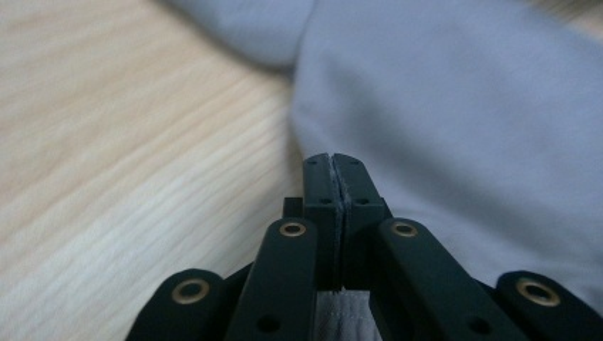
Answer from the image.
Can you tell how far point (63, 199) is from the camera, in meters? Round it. 0.12 meters
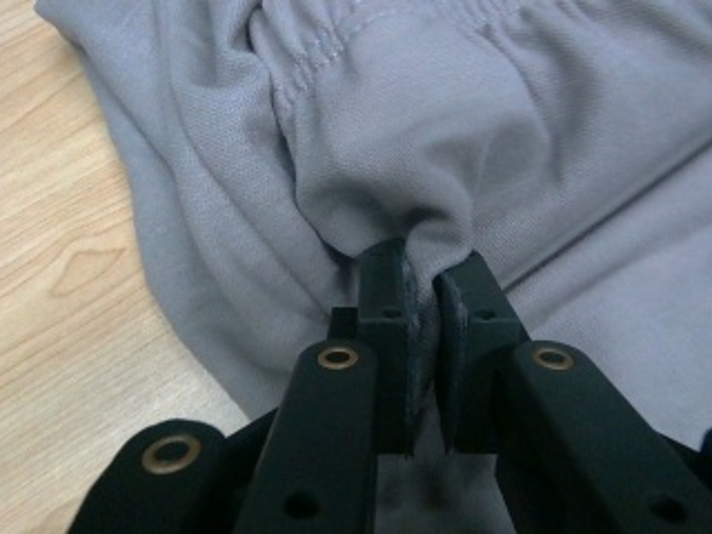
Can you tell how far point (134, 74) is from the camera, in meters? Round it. 0.13 meters
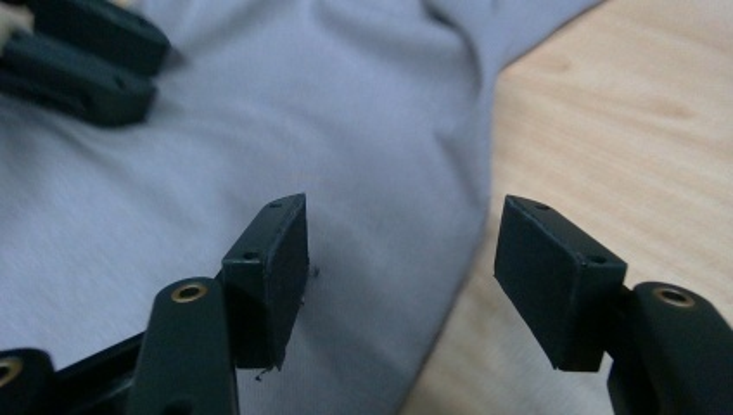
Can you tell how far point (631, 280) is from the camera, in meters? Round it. 0.12 meters
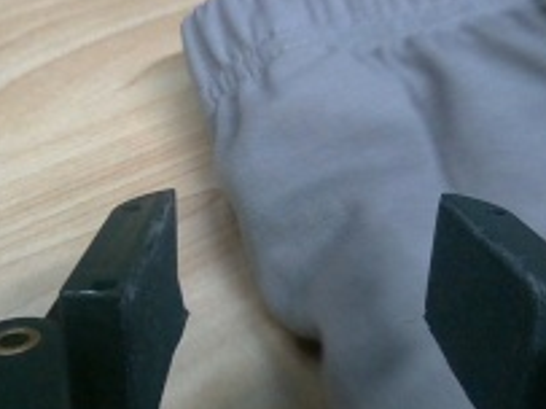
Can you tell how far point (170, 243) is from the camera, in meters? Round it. 0.10 meters
